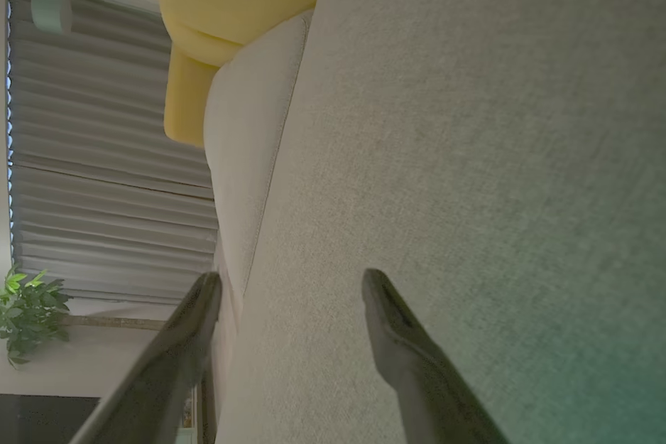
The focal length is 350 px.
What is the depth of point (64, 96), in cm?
312.7
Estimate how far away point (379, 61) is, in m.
0.193
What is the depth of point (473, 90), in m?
0.129
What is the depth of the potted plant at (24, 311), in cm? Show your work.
Real span: about 67.4 cm
Edges: (6, 276), (41, 343)
Apparent span = sqrt((41 - 6)^2 + (343 - 276)^2) = 76 px
Distance = focal length * real span / apparent span = 350 * 67.4 / 76 = 310.4 cm
